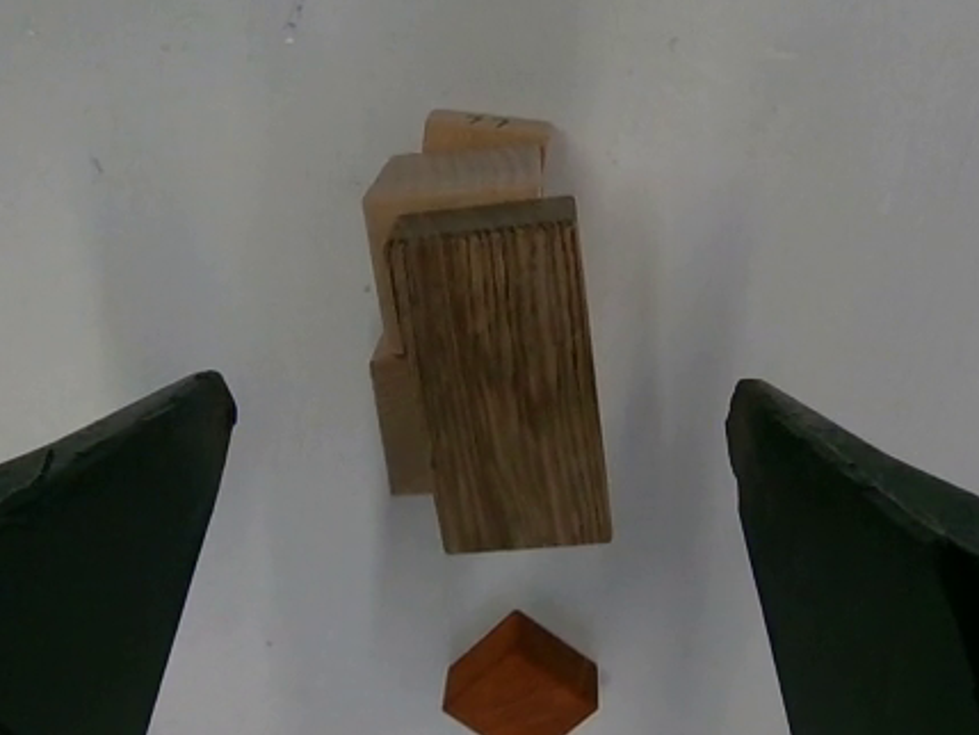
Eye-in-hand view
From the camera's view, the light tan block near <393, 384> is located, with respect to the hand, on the left.
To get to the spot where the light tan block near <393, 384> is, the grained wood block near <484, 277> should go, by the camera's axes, 2 centimetres left, 2 centimetres down and 1 centimetre forward.
